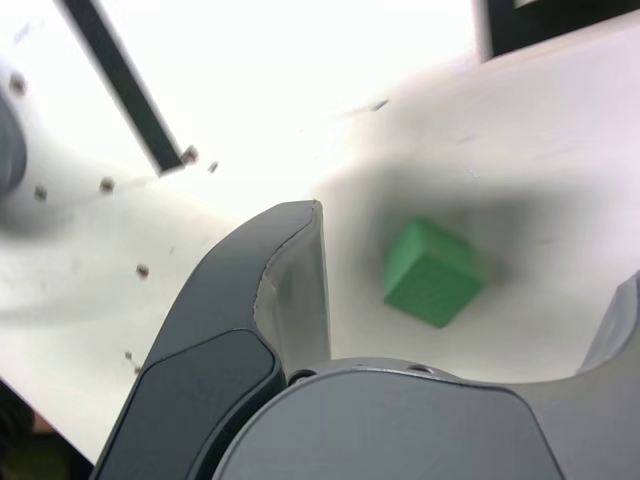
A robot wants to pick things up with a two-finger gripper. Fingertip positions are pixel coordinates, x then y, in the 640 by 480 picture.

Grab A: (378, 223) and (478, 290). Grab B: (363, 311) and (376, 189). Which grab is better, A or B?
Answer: A

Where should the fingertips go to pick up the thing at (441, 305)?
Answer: [[398, 314], [471, 199]]

